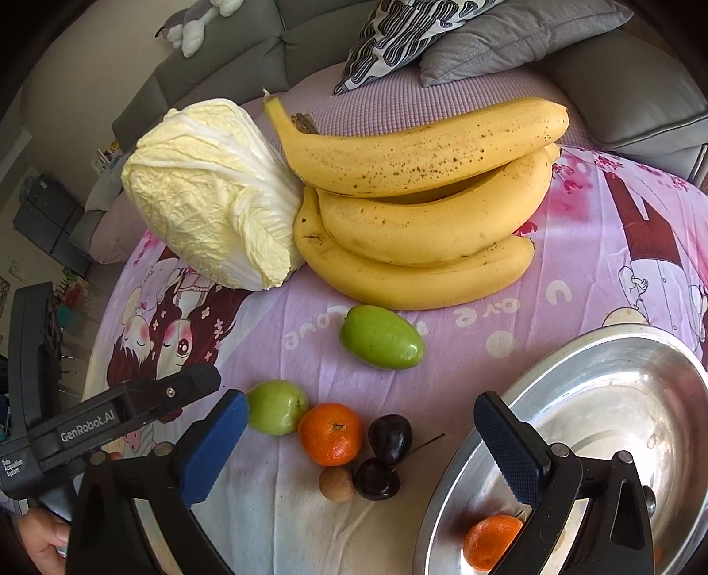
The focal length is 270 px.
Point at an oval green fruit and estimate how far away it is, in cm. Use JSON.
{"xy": [381, 336], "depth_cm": 16.0}
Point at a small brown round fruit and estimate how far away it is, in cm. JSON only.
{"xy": [337, 483], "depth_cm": 14.2}
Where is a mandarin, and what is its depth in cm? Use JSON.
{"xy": [331, 435], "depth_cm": 14.4}
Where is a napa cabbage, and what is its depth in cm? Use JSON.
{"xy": [212, 189], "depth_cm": 11.8}
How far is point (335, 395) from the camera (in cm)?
18.2
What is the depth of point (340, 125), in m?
0.336
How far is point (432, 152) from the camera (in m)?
0.119
